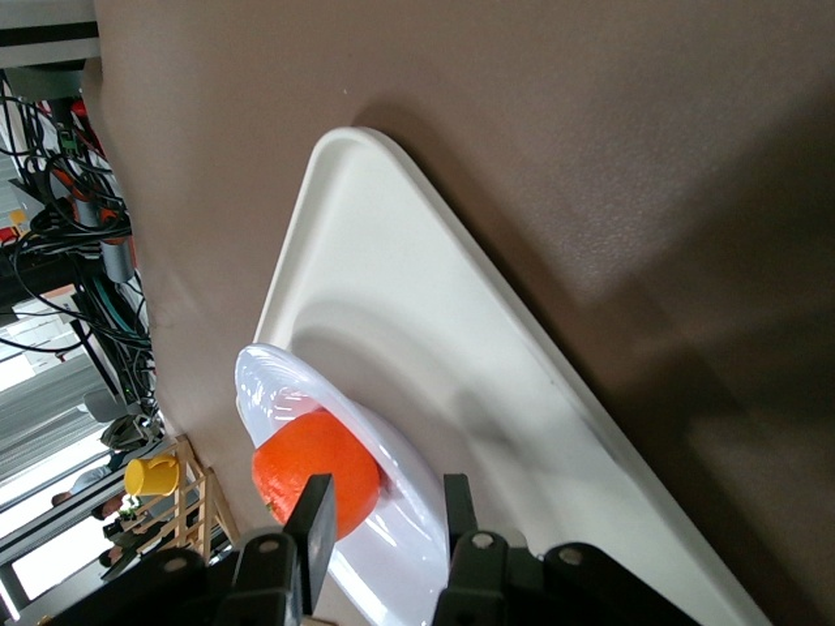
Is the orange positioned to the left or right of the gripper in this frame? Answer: left
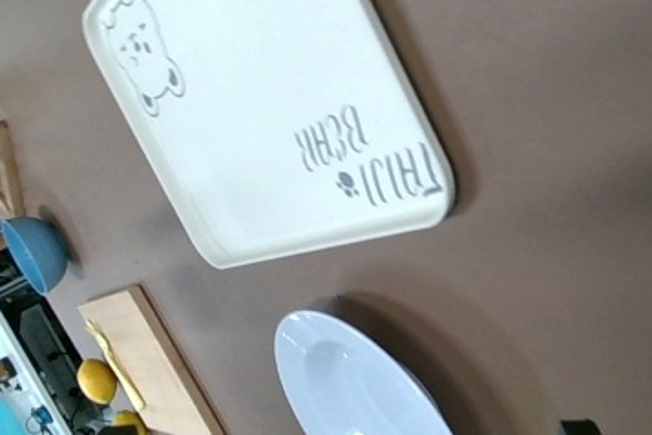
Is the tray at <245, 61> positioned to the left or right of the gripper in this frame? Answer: left
